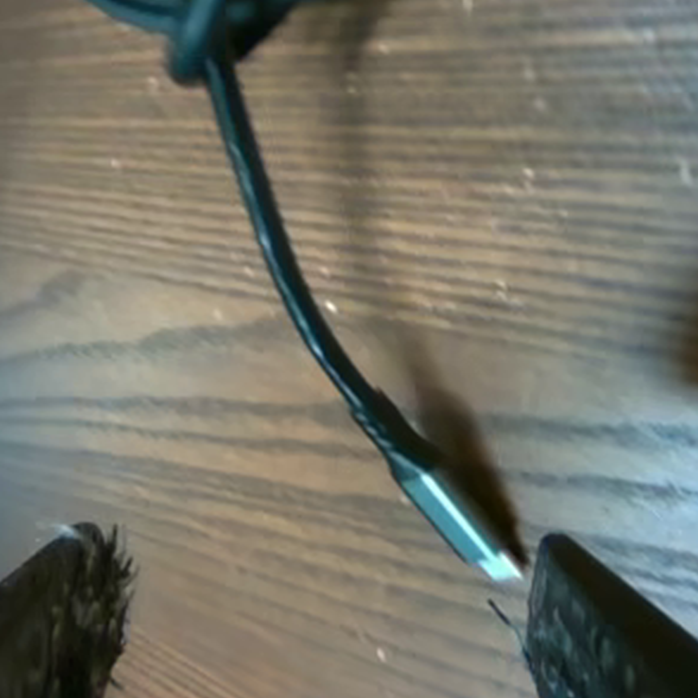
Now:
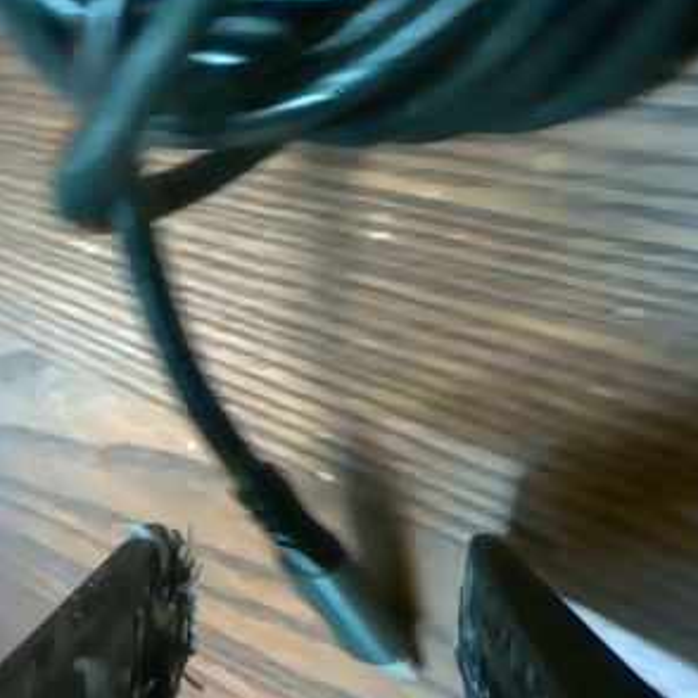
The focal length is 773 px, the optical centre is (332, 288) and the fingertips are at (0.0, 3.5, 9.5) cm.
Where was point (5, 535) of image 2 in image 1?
[60, 454]
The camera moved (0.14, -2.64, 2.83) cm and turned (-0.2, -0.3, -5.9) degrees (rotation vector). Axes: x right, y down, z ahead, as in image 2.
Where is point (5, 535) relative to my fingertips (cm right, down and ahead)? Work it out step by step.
Same point in image 1: (60, 454)
Lens distortion: small
With the camera's turn undone = (60, 454) rotated by (0.2, 0.3, 5.9) degrees = (49, 422)
Shift in y = 422 - 535 = -113 px
Pixels from centre = 422 - 288 = 134 px
Depth = (focal length * move down - pixels from centre * move ahead) / shift = (773 * (-2.64) - 134 * 2.83) / (-113) = (-2040.72 - 379.22) / (-113) = -2419.94 / (-113) = 21.4 cm
Right of the camera = (x - centre x) * depth / focal length = (5 - 332) * 21.4 / 773 = -9.1 cm
Down from the camera = (y - centre y) * depth / focal length = (535 - 288) * 21.4 / 773 = 6.8 cm
Offset = (right, down, depth) - fingertips = (-9.1, 6.8, 21.4) - (0.0, 3.5, 9.5) = (-9.1, 3.3, 11.9) cm
Would closing now pinch that exact spot? no
